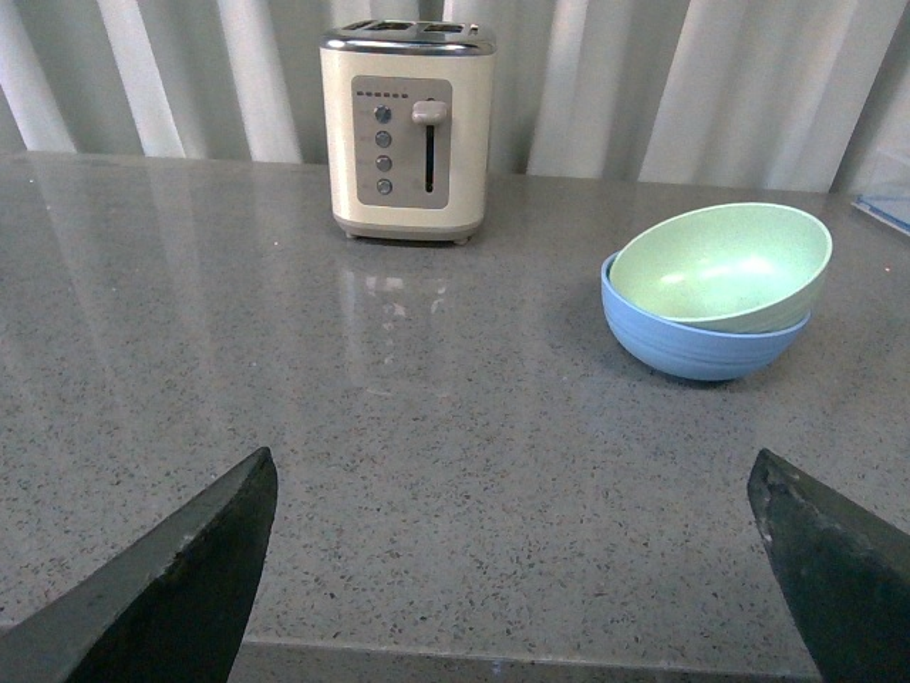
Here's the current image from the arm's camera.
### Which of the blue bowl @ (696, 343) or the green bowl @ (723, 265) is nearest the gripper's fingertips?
Closer one's the blue bowl.

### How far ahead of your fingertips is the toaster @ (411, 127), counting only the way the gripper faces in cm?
44.0 centimetres more.

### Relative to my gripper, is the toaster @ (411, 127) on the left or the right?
Left, I think.

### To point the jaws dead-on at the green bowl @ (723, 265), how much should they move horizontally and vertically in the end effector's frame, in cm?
The gripper should go 19.4 centimetres right and 8.8 centimetres down.

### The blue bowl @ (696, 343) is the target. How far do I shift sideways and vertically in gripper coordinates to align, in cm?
The sideways and vertical offset from the gripper's axis to the blue bowl @ (696, 343) is 13.6 centimetres right and 9.6 centimetres down.

